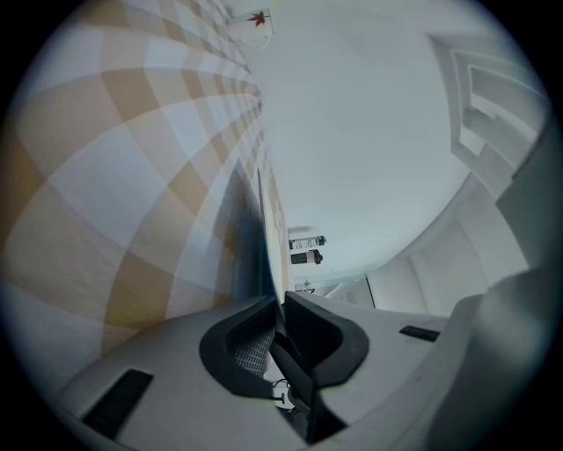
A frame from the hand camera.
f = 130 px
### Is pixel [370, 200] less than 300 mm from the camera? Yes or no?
No.

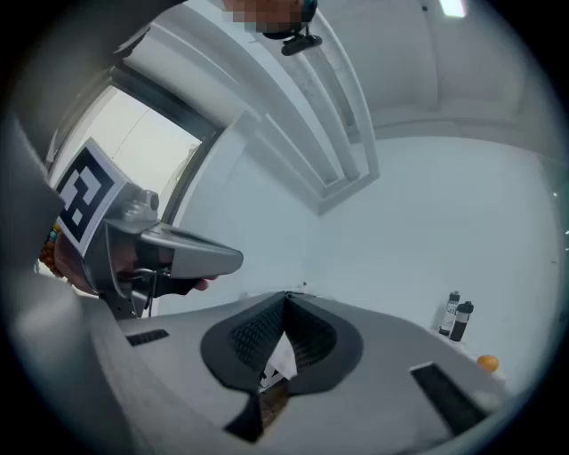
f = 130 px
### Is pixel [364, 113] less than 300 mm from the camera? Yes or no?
No.

